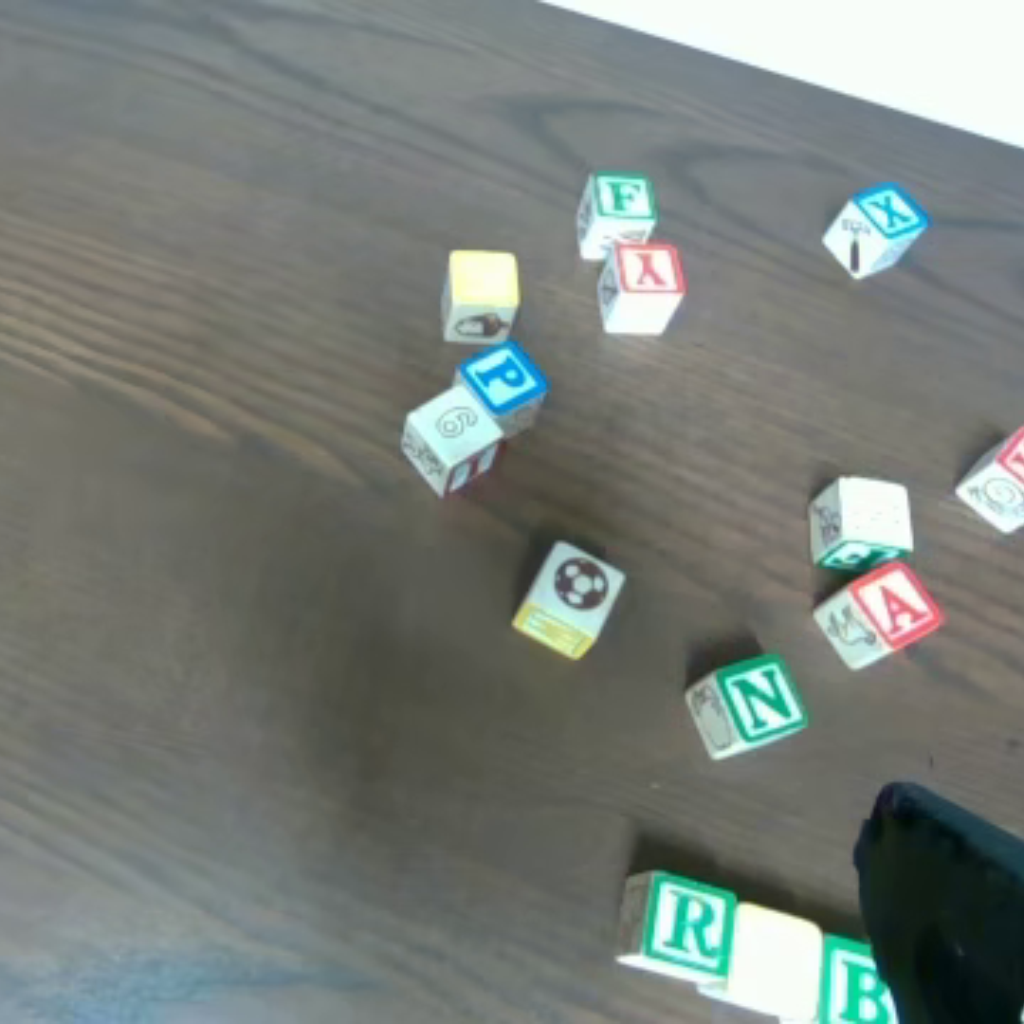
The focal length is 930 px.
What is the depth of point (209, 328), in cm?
42.8
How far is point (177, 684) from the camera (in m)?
0.357
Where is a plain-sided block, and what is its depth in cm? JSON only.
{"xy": [857, 510], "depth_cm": 38.3}
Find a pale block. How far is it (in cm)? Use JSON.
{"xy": [484, 271], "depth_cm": 41.9}
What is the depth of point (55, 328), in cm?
42.2
